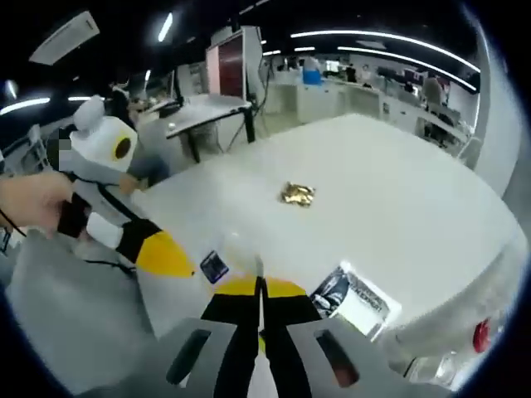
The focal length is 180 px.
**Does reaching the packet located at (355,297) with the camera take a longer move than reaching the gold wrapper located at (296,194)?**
No

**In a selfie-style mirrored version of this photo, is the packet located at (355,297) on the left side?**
Yes

